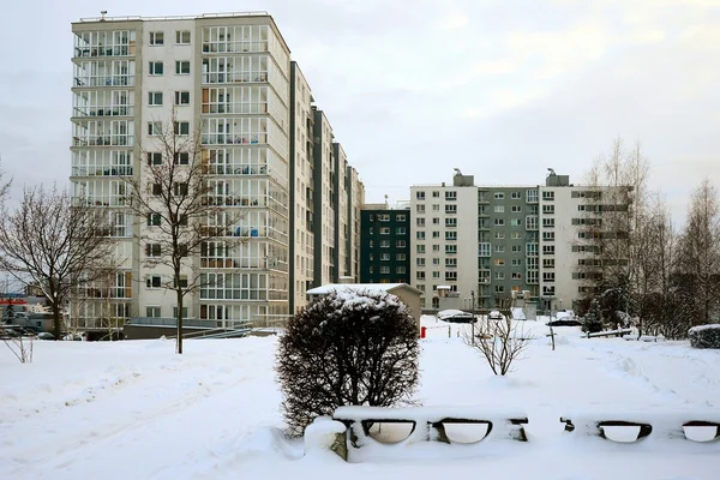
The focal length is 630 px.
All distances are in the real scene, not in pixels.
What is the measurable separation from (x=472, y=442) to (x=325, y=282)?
63263 mm

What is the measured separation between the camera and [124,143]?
54.1 m

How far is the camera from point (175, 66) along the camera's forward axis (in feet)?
177

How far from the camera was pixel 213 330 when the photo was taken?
39.8 meters

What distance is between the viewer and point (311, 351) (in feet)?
27.4

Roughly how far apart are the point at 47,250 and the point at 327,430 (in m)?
26.9

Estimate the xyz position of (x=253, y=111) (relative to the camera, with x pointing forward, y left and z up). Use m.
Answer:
(52.31, 8.86, 10.76)

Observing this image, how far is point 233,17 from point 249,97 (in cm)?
686

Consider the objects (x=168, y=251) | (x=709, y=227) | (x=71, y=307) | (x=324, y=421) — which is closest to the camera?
(x=324, y=421)

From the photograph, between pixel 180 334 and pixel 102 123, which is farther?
pixel 102 123

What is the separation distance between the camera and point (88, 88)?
54.6m

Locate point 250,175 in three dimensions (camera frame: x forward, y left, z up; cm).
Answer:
(5153, 902, 527)

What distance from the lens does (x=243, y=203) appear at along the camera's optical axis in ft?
169

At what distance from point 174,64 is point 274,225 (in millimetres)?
16241

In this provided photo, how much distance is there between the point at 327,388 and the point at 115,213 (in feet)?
148

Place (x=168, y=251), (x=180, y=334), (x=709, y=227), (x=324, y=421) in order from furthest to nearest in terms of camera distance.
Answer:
(x=709, y=227) → (x=168, y=251) → (x=180, y=334) → (x=324, y=421)

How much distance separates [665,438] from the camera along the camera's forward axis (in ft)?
25.8

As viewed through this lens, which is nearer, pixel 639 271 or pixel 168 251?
pixel 168 251

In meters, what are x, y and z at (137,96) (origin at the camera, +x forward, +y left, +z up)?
(53.84, 19.11, 12.31)

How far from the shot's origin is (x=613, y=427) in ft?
31.0

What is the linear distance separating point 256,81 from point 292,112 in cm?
859

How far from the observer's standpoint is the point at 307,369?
841cm

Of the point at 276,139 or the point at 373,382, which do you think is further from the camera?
the point at 276,139
